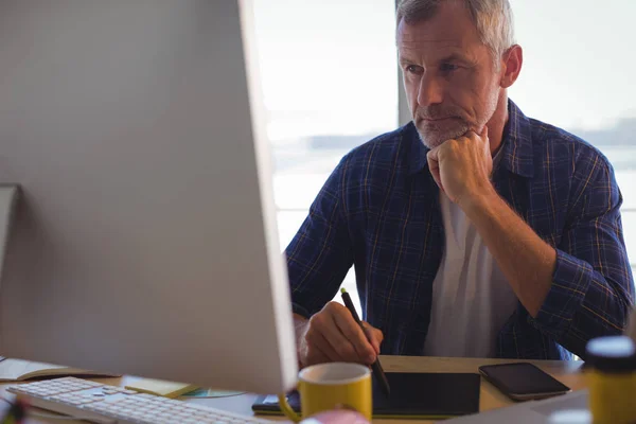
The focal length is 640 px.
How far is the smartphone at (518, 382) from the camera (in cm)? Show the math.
Edge pixels: (478, 368), (569, 390)
Physical size parallel to the image plane ≈ 14.4 cm
Size in pixels = sqrt((569 - 478)^2 + (390 - 368)^2) = 94 px
Distance from the camera = focal length * physical size / size in pixels = 640 * 14.4 / 94 = 98.0 cm
